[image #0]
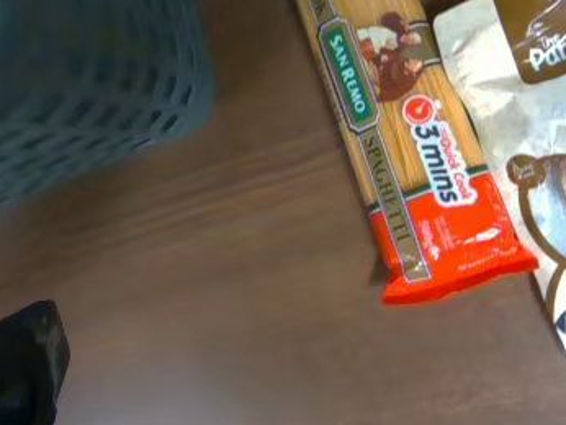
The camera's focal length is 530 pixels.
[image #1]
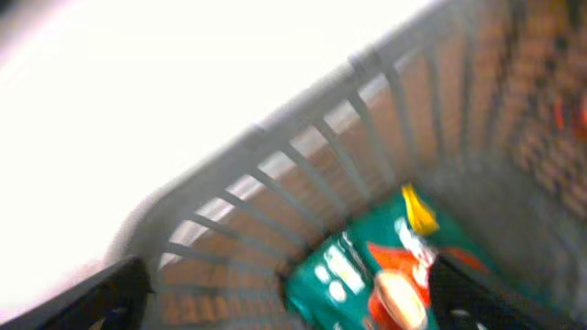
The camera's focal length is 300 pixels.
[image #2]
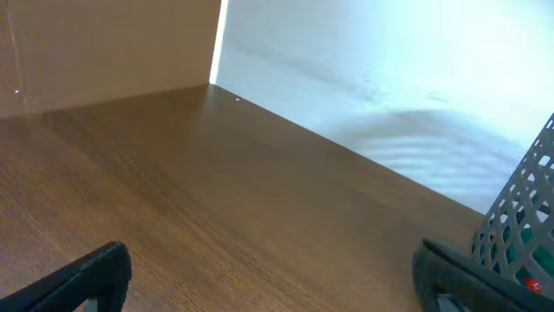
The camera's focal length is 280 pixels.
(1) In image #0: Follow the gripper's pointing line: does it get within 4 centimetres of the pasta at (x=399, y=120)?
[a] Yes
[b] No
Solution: [b] No
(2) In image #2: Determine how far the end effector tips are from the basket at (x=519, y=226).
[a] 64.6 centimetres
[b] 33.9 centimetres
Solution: [b] 33.9 centimetres
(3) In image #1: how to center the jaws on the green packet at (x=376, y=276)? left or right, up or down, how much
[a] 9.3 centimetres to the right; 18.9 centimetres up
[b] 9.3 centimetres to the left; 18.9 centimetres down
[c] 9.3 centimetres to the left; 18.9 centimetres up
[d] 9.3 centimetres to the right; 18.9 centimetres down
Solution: [d] 9.3 centimetres to the right; 18.9 centimetres down
